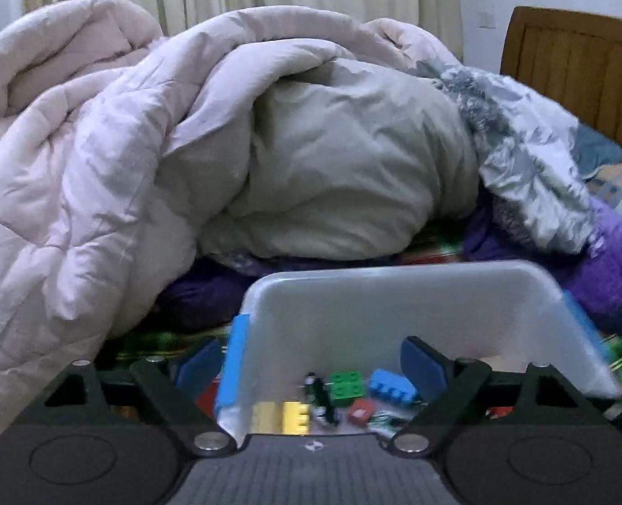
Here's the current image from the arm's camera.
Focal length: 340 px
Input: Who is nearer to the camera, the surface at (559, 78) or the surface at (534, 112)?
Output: the surface at (534, 112)
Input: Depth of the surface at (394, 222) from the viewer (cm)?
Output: ~42.7 centimetres
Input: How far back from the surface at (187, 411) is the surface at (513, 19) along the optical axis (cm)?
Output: ~99.7 centimetres
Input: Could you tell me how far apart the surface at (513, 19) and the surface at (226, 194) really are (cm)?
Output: ~161.0 centimetres
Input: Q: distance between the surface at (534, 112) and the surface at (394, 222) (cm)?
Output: ~32.0 centimetres
